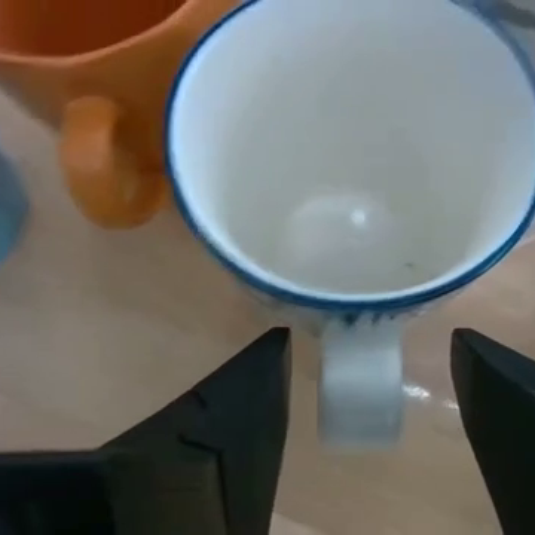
Looking at the image, is the orange mug situated on the gripper's left or right? left
Looking down the gripper's axis, how far ahead of the tips is the orange mug? Give it in mm. Digits only. 34
